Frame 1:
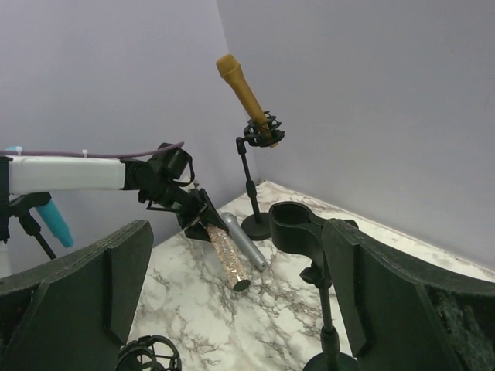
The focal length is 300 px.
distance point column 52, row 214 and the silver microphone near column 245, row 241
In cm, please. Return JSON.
{"value_cm": 42.9}

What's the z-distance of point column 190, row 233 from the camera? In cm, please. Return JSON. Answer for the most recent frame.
{"value_cm": 68.6}

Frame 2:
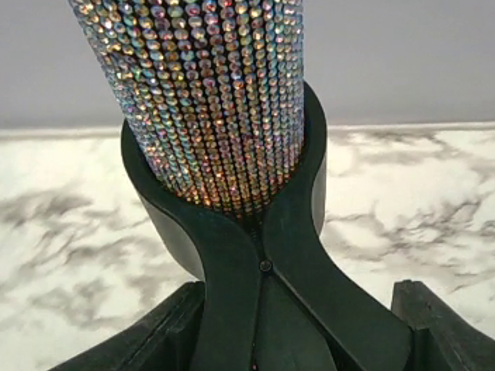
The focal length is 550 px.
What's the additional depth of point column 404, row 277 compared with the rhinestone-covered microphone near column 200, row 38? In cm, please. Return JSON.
{"value_cm": 35.4}

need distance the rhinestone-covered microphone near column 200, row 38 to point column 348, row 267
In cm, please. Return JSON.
{"value_cm": 39.0}

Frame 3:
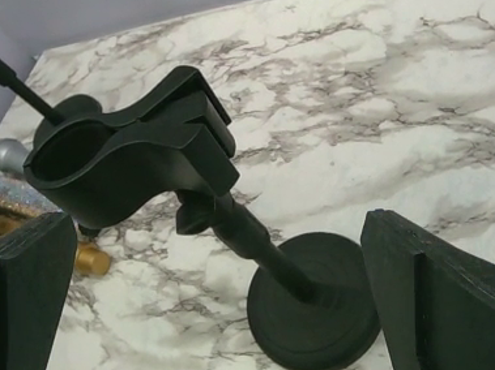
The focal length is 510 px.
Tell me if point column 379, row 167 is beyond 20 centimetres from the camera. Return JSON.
{"value": true}

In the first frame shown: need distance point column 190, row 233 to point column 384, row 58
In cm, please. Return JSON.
{"value_cm": 53.6}

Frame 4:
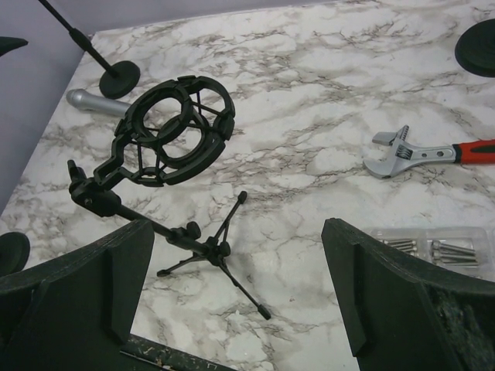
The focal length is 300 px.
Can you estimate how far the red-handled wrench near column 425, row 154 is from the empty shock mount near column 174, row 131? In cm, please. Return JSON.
{"value_cm": 39.0}

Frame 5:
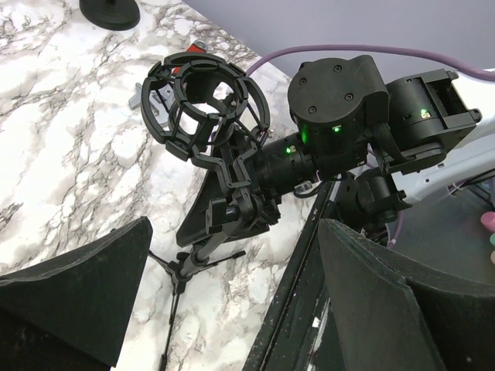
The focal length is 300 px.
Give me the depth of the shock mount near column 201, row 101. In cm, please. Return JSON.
{"value_cm": 24.6}

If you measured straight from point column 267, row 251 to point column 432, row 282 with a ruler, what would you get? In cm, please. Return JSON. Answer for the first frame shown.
{"value_cm": 70.9}

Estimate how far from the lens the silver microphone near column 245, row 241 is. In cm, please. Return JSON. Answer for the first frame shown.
{"value_cm": 76.3}

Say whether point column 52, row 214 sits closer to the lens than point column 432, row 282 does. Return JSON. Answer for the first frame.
{"value": false}

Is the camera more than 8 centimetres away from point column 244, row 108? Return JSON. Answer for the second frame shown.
{"value": true}

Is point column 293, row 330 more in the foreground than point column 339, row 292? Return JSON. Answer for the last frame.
{"value": false}

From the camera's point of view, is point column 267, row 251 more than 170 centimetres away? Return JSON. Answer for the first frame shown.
{"value": false}

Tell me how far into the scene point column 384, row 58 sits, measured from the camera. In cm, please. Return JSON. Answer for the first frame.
{"value_cm": 57.3}

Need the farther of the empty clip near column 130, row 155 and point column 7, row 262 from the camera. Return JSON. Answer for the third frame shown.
{"value": "empty clip near column 130, row 155"}

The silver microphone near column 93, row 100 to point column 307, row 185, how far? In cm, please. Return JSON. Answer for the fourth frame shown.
{"value_cm": 53.1}

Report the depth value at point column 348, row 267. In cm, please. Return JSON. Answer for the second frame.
{"value_cm": 45.8}

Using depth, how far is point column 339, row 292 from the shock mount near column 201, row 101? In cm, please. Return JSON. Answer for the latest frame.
{"value_cm": 18.5}

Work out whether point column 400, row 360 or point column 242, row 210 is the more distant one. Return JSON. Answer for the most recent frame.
{"value": "point column 242, row 210"}

